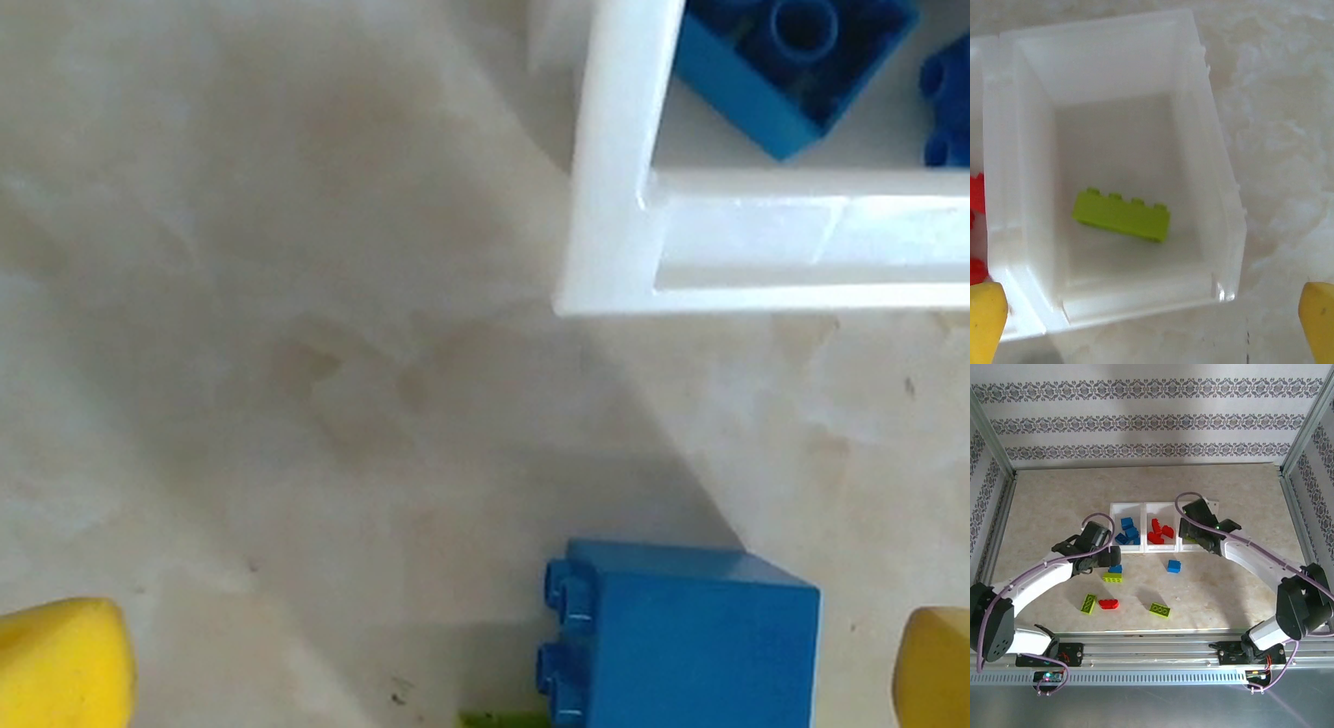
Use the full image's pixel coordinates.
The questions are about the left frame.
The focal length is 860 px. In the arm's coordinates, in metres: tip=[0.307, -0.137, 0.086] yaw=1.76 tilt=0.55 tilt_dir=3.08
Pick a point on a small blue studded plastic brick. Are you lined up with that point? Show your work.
Small blue studded plastic brick: at (695, 654)
Going straight down, the gripper lands at: (454, 538)
Gap right in the image ≈ 0.038 m
Gap up in the image ≈ -0.015 m
Image right, in the arm's axes = (cos(yaw), sin(yaw)) = (cos(1.76), sin(1.76)) = (-0.188, 0.982)
Image up, in the arm's axes = (-sin(yaw), cos(yaw)) = (-0.982, -0.188)
Move = gap right × image right + gap up × image up = 0.038 × (-0.188, 0.982) + (-0.015) × (-0.982, -0.188) = (0.008, 0.040) m
Target = tip + move = (0.307, -0.137) + (0.008, 0.040) = (0.315, -0.097) m
Length of the move = √(0.008² + 0.040²) = 0.041 m
Lined up (within 0.02 m)? 0.041 ≥ 0.02, so no
